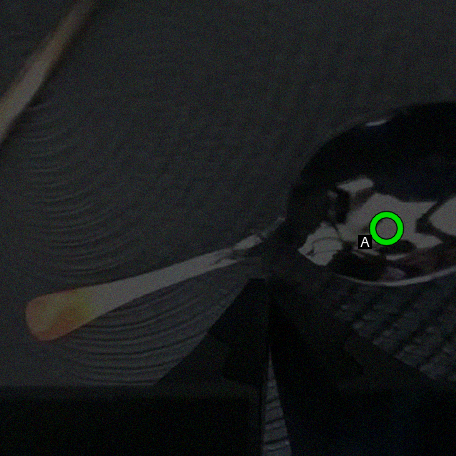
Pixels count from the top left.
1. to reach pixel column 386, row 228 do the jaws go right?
Yes.
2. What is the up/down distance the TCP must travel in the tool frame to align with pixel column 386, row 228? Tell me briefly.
Approximately 2.5 cm up.
